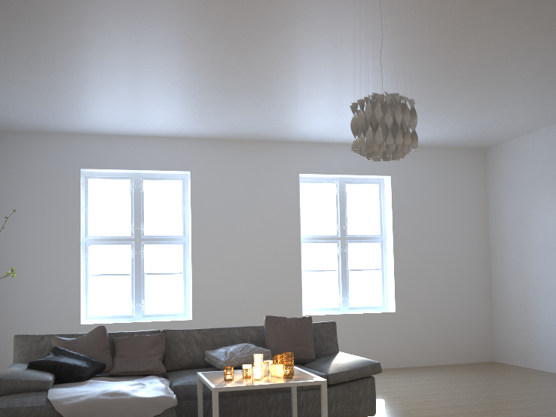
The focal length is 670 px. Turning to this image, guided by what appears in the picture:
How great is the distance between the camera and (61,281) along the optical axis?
7.33 metres

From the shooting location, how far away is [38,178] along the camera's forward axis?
24.3ft

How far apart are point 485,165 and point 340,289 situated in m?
2.57

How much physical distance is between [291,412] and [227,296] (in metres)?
3.30

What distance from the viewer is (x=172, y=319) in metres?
7.76

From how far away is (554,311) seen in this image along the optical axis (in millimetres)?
7327

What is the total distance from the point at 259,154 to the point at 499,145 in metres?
3.08

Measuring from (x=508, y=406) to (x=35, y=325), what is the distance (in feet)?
16.0

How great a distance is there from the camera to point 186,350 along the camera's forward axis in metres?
5.28

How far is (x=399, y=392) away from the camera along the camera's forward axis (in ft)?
20.8

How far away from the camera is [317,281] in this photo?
829 cm

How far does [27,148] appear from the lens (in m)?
7.41

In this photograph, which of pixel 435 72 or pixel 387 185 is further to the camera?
pixel 387 185

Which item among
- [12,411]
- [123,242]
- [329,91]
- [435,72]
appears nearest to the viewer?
[12,411]

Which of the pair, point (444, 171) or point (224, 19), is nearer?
point (224, 19)

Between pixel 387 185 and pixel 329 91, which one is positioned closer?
pixel 329 91

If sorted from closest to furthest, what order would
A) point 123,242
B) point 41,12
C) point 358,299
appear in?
point 41,12 → point 123,242 → point 358,299

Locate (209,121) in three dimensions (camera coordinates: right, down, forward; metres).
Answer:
(-0.71, -0.91, 7.07)

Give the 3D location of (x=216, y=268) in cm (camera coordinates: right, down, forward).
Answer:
(-71, 70, 775)

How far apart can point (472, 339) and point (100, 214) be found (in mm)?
4862

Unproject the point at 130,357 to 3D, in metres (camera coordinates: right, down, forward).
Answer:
(-1.11, 1.13, 5.04)

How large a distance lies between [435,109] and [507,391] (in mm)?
2845

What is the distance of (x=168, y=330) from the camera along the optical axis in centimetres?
534
